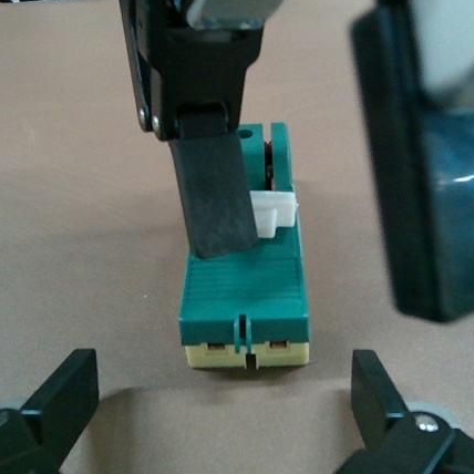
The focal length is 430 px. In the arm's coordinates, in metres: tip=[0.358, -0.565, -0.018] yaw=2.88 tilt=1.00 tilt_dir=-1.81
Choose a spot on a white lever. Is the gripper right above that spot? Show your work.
White lever: at (275, 209)
Where the gripper would land: (223, 375)
Error right in the image ≈ 0.022 m
Error up in the image ≈ 0.039 m
Image right, in the arm's axes = (cos(yaw), sin(yaw)) = (cos(2.88), sin(2.88)) = (-0.966, 0.259)
Image up, in the arm's axes = (-sin(yaw), cos(yaw)) = (-0.259, -0.966)
Move = error right × image right + error up × image up = 0.022 × (-0.966, 0.259) + 0.039 × (-0.259, -0.966) = (-0.031, -0.032) m
Goal = tip + move = (0.358, -0.565) + (-0.031, -0.032) = (0.327, -0.597) m
Length of the move = √((-0.031)² + (-0.032)²) = 0.045 m
Lined up (within 0.02 m)? 0.045 ≥ 0.02, so no
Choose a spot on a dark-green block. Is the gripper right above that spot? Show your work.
Dark-green block: at (245, 287)
Where the gripper would land: (223, 375)
Error right in the image ≈ 0.010 m
Error up in the image ≈ 0.011 m
Image right, in the arm's axes = (cos(yaw), sin(yaw)) = (cos(2.88), sin(2.88)) = (-0.966, 0.259)
Image up, in the arm's axes = (-sin(yaw), cos(yaw)) = (-0.259, -0.966)
Move = error right × image right + error up × image up = 0.010 × (-0.966, 0.259) + 0.011 × (-0.259, -0.966) = (-0.013, -0.008) m
Goal = tip + move = (0.358, -0.565) + (-0.013, -0.008) = (0.345, -0.573) m
Length of the move = √((-0.013)² + (-0.008)²) = 0.015 m
Lined up (within 0.02 m)? 0.015 < 0.02, so yes
